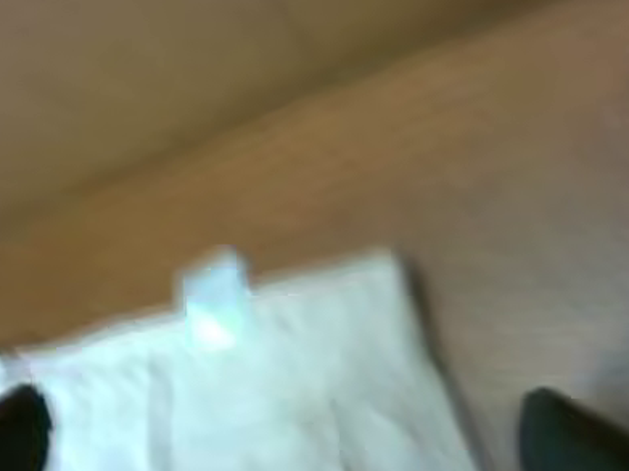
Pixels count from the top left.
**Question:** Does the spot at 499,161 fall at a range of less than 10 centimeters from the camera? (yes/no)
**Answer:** no

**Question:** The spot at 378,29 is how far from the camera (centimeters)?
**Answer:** 23.2 centimeters

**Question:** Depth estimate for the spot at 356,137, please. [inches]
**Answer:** 8.7 inches

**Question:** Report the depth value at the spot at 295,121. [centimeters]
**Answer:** 24.0 centimeters

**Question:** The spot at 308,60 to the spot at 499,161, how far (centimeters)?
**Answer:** 10.6 centimeters

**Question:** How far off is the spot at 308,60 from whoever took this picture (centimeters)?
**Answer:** 24.7 centimeters

